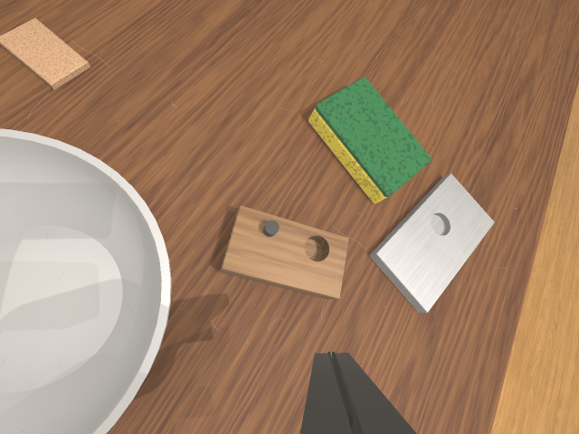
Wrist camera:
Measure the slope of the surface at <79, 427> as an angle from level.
67 degrees
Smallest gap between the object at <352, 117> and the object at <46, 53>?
0.18 m
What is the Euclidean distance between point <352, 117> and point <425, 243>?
0.13 m
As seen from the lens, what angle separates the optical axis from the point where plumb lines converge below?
22 degrees
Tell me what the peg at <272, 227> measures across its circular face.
0.01 m
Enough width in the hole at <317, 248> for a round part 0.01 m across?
Yes
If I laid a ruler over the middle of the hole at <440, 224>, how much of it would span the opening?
0.02 m
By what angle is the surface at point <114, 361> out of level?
48 degrees
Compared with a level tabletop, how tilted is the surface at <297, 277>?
0 degrees
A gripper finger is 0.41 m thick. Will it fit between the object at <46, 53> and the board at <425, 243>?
No
